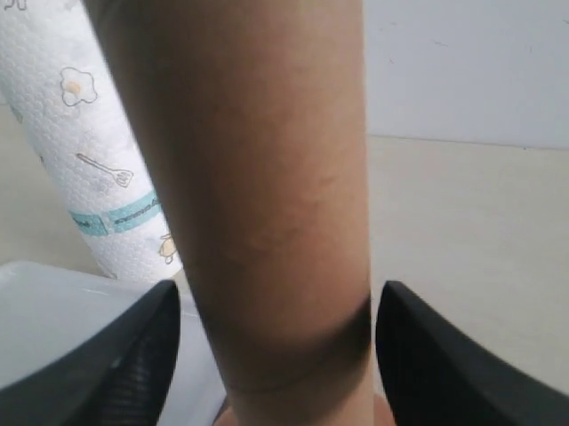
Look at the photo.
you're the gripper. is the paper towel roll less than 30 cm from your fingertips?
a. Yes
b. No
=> a. Yes
